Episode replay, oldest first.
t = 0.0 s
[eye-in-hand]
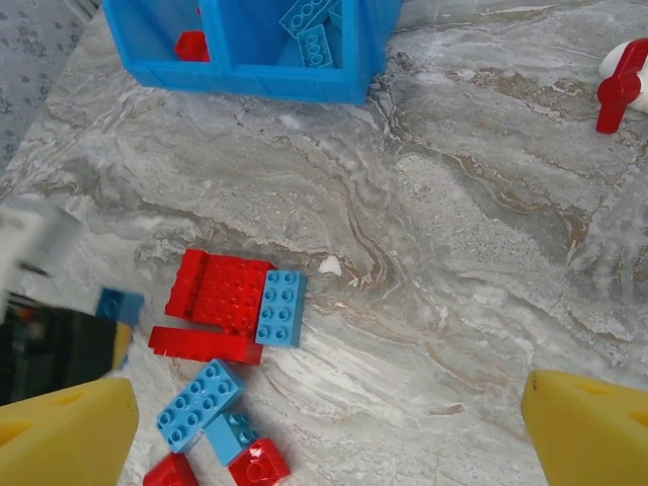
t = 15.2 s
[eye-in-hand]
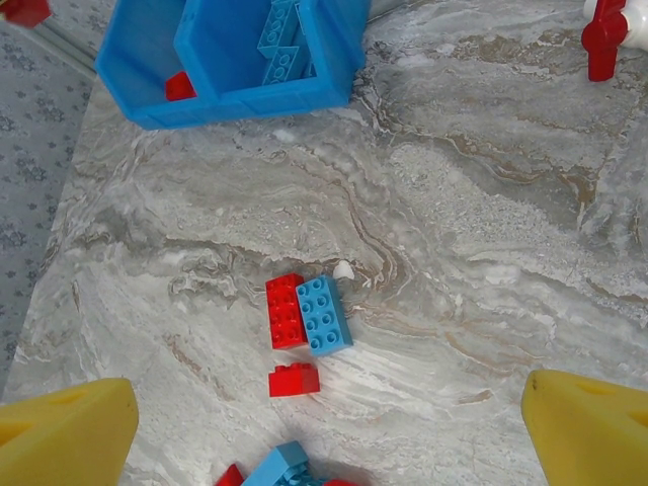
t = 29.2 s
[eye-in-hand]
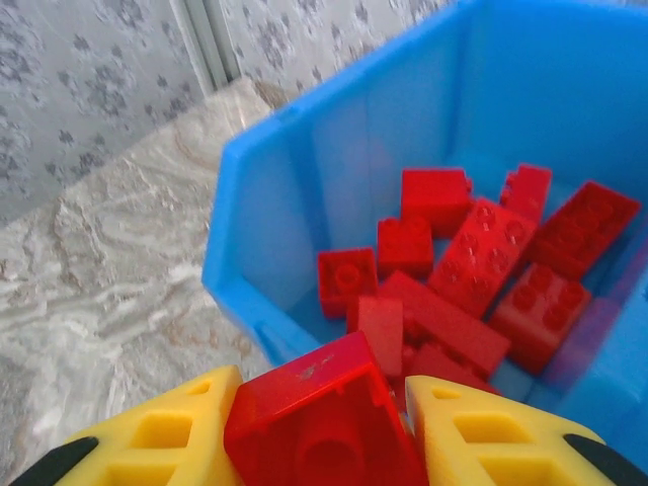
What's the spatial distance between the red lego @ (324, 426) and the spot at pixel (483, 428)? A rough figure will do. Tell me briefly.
Just about 3 cm.
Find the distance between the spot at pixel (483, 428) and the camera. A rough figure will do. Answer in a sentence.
It's roughly 7 cm from the lens.
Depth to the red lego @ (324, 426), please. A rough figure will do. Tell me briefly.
About 7 cm from the camera.
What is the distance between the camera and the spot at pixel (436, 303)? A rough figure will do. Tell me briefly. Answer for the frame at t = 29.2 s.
19 cm, roughly.
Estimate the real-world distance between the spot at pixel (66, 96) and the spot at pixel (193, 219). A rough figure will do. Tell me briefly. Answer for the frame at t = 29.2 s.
Best guess: 20 cm.
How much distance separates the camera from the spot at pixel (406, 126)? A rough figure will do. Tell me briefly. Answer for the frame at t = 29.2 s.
Roughly 24 cm.
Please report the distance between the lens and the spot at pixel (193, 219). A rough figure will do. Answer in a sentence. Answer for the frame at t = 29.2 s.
It's 30 cm away.
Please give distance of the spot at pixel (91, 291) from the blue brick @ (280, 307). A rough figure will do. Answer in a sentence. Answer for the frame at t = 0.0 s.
My estimate is 24 cm.
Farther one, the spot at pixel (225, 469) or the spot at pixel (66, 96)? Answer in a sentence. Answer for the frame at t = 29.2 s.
I'd go with the spot at pixel (66, 96).
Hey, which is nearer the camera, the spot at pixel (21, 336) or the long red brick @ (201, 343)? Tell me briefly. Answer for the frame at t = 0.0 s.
Going with the spot at pixel (21, 336).
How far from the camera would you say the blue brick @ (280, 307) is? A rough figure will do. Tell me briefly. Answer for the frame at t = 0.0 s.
Looks like 33 cm.
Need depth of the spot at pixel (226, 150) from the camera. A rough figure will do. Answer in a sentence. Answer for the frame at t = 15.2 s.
The depth is 48 cm.
